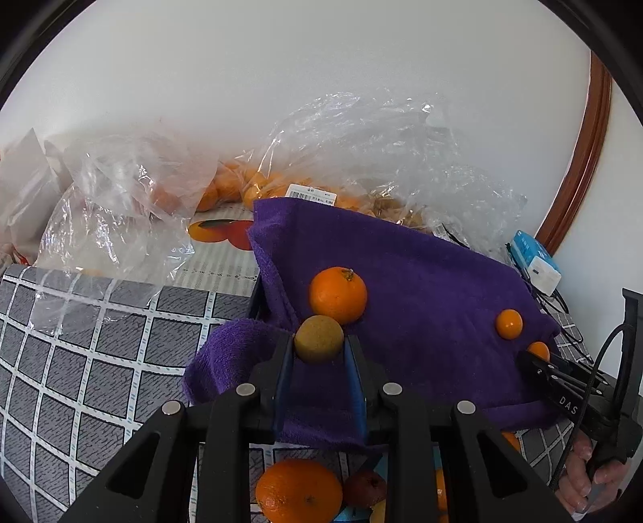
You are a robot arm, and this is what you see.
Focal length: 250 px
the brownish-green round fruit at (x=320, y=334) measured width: 0.023m
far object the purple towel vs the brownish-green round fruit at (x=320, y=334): The purple towel
